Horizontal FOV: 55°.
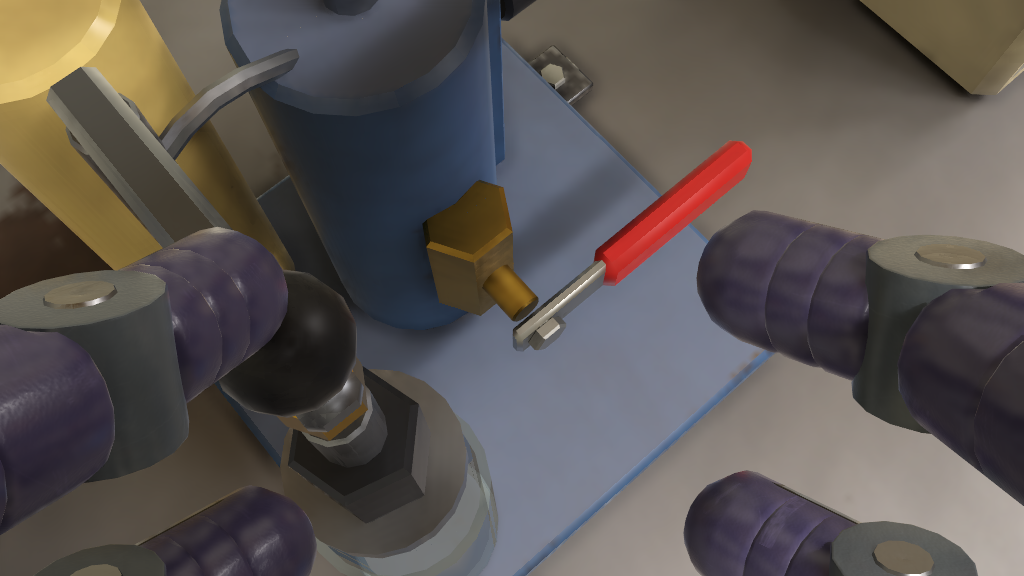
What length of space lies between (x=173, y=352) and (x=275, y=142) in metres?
0.180

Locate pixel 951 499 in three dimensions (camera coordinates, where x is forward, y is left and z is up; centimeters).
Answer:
(40.5, -18.1, -8.7)

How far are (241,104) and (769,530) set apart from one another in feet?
1.276

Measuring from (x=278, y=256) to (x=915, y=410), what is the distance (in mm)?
306

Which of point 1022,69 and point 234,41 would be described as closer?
point 234,41

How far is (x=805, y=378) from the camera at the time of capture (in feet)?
1.389

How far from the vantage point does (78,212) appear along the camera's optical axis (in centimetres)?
28.0

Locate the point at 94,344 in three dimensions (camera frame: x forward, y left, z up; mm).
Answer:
(107, 46, -6)

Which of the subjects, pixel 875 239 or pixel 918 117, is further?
pixel 918 117

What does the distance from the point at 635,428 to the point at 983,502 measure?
0.486 feet

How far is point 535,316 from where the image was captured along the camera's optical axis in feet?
1.051

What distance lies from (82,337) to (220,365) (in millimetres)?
23

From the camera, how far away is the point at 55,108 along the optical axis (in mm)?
200

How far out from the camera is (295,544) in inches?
5.98

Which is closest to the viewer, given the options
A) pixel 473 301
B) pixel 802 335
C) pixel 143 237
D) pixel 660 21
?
pixel 802 335

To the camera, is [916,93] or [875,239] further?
[916,93]

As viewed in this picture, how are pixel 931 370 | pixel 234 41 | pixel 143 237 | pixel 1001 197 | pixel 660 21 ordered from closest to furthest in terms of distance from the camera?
1. pixel 931 370
2. pixel 234 41
3. pixel 143 237
4. pixel 1001 197
5. pixel 660 21

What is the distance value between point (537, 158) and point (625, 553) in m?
0.174

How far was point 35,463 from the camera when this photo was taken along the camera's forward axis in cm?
9.9

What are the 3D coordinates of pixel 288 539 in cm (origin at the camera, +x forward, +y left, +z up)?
(15.1, 3.4, -3.9)

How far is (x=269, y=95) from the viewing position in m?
0.248

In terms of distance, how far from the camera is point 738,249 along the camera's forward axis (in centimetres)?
13.5

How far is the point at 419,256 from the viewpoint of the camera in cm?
33.6
